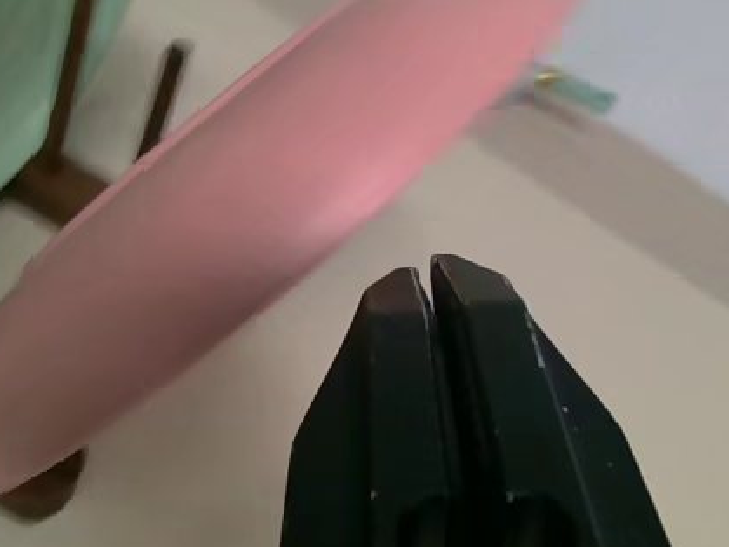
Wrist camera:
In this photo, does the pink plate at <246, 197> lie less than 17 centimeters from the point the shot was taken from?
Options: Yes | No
Yes

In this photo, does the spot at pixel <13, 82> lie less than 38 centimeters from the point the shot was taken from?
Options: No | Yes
Yes

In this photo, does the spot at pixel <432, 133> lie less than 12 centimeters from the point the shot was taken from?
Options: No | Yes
Yes

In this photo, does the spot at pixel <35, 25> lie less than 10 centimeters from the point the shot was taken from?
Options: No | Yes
No

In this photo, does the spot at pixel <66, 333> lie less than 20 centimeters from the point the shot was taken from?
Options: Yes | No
Yes

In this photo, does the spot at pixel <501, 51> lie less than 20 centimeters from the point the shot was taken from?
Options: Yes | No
Yes

